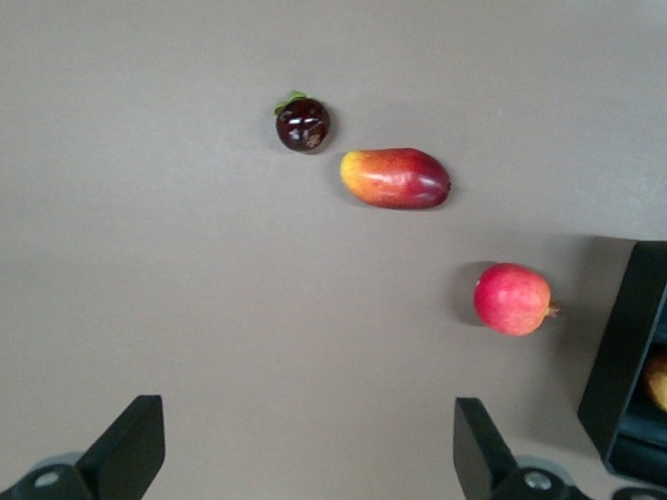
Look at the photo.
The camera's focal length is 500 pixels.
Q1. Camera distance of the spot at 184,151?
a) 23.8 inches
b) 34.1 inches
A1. a)

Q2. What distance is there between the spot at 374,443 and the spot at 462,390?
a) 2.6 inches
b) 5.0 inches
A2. b)

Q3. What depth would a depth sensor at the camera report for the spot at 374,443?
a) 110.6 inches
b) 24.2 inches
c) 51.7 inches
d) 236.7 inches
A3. b)

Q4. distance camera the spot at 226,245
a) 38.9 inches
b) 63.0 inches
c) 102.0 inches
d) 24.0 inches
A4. d)

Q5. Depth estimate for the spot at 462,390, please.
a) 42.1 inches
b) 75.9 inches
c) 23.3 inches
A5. c)

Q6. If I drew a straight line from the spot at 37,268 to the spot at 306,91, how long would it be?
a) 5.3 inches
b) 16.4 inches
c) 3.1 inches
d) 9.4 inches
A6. b)

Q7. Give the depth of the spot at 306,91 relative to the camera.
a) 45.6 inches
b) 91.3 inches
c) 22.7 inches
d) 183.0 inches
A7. c)

